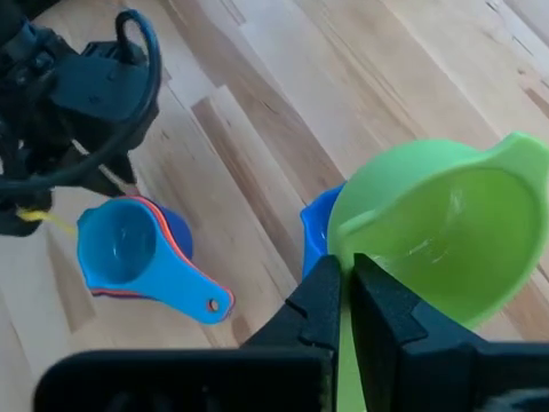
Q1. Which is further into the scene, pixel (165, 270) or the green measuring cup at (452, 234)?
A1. pixel (165, 270)

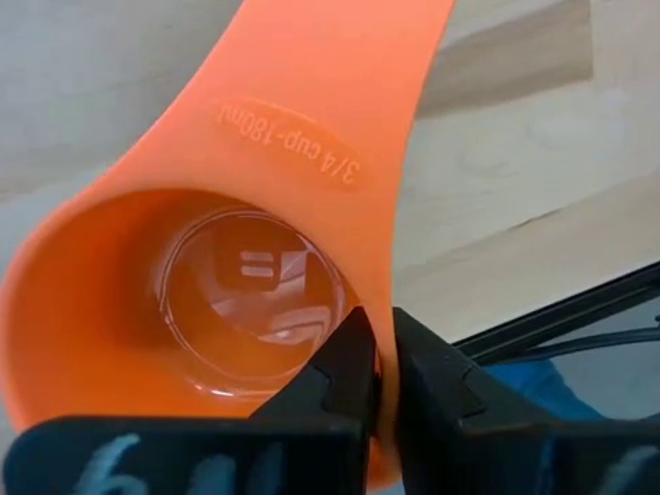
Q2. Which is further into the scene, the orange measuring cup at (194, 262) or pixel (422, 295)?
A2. pixel (422, 295)

